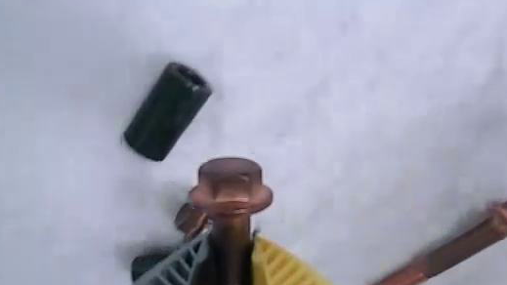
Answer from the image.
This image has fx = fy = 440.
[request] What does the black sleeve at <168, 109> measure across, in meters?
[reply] Around 0.018 m.
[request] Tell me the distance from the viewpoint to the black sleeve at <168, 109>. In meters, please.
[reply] Around 0.154 m.
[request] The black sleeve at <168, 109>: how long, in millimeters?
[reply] Around 36 mm.
